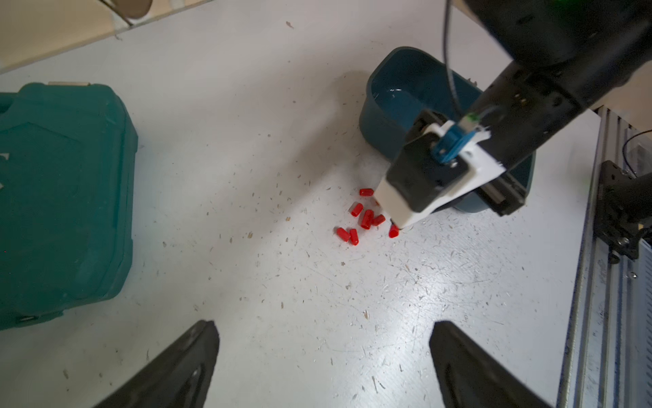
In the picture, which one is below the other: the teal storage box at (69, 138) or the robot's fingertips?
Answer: the robot's fingertips
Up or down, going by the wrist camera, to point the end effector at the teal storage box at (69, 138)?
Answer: up
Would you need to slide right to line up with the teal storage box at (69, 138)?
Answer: no
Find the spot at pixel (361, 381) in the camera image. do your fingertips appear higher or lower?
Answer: higher
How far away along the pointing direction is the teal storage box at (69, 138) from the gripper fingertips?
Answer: roughly 132 mm
